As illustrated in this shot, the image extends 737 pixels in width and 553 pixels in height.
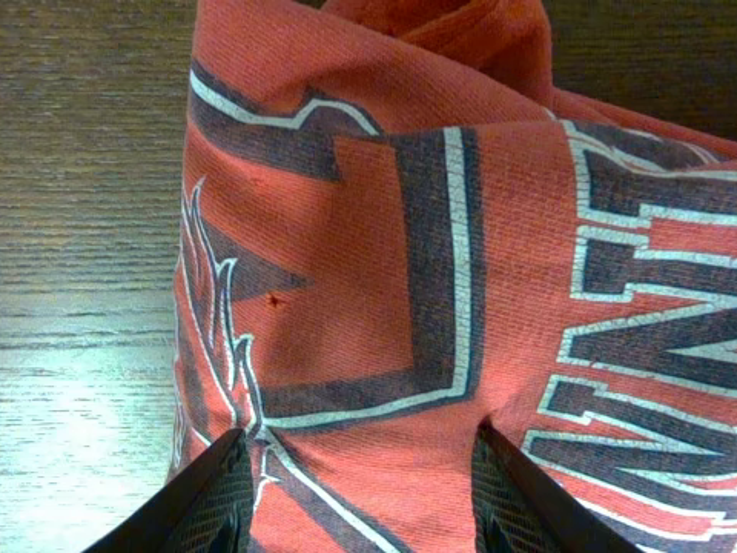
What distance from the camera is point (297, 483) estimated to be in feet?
0.343

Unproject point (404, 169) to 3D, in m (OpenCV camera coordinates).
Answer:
(0.006, -0.018, 0.086)

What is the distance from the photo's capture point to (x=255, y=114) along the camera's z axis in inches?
3.59

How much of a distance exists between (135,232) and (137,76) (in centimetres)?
4.2

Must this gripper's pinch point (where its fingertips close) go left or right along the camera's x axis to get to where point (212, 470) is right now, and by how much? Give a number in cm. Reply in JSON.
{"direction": "left", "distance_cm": 2.2}

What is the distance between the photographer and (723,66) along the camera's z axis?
13.0 centimetres

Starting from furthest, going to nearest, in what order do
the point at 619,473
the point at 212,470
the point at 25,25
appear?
the point at 25,25, the point at 619,473, the point at 212,470

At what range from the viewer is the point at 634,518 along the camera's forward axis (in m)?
0.097

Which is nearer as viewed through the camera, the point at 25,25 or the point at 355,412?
the point at 355,412

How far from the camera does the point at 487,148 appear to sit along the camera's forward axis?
8.4 centimetres

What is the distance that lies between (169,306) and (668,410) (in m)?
0.131

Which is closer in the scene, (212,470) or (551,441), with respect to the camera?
(212,470)

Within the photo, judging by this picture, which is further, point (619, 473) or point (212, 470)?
point (619, 473)

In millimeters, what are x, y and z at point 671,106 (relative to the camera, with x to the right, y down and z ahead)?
(81, -46, 133)

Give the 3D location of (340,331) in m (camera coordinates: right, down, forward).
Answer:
(-0.005, 0.010, 0.094)

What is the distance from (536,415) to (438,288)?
0.032 metres

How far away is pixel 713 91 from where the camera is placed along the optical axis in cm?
13.2

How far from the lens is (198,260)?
0.334 ft

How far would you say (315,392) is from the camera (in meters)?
0.097

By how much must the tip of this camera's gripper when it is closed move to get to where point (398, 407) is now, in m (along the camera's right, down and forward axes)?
(0.007, -0.009, 0.000)

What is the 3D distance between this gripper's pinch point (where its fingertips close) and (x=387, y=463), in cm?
0.8

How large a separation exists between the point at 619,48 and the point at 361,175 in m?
0.086

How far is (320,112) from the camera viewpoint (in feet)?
0.293

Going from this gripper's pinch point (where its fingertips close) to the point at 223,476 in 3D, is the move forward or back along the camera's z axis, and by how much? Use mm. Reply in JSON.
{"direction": "back", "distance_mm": 18}

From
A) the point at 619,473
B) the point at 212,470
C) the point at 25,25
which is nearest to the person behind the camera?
the point at 212,470

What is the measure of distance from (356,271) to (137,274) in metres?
0.085

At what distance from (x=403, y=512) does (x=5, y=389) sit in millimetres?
138
